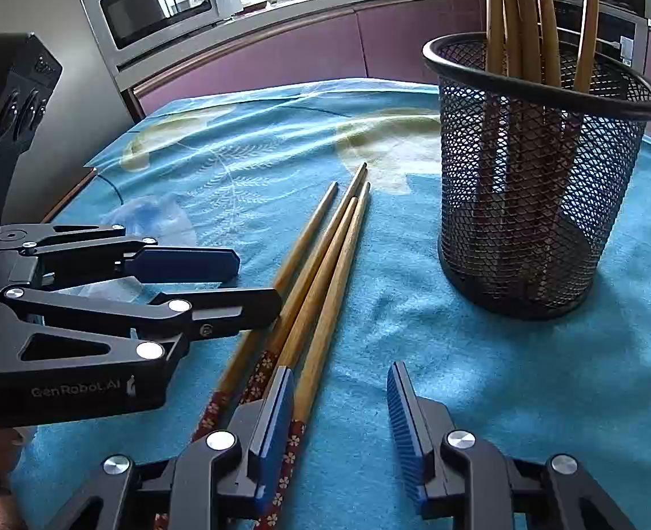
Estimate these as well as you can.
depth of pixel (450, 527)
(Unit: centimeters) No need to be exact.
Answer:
8 cm
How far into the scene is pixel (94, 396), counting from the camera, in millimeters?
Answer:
72 mm
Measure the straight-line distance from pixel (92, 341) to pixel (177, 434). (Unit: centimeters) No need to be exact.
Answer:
7 cm
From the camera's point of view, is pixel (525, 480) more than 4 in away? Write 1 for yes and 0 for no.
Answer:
0
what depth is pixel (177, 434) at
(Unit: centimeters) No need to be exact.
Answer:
13 cm
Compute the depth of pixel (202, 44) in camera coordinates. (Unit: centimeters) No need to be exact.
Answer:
66 cm
